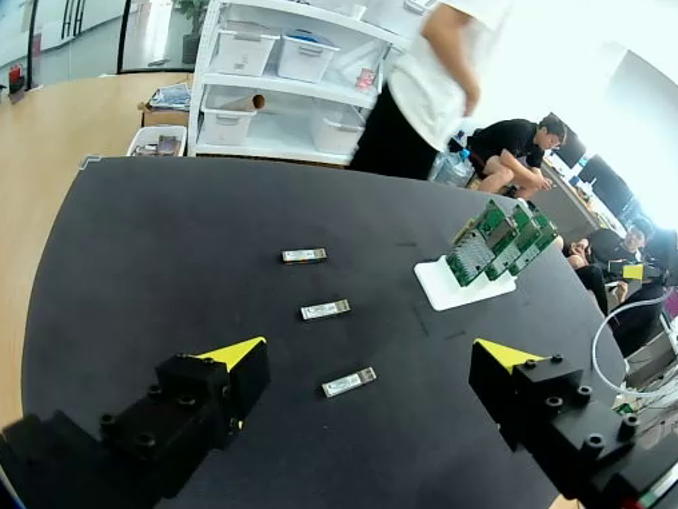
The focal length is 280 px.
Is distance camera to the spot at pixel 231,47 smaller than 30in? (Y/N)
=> N
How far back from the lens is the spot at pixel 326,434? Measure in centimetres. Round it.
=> Seen from the camera, the spot at pixel 326,434 lies at a depth of 23cm.
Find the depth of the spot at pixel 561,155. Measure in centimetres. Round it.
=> The spot at pixel 561,155 lies at roughly 217cm from the camera.
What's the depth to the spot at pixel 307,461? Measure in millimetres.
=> The z-distance from the camera to the spot at pixel 307,461 is 205mm.
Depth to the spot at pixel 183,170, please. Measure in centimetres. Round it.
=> The spot at pixel 183,170 has a depth from the camera of 38cm.
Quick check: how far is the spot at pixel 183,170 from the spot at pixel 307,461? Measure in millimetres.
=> The Euclidean distance from the spot at pixel 183,170 to the spot at pixel 307,461 measures 418mm.
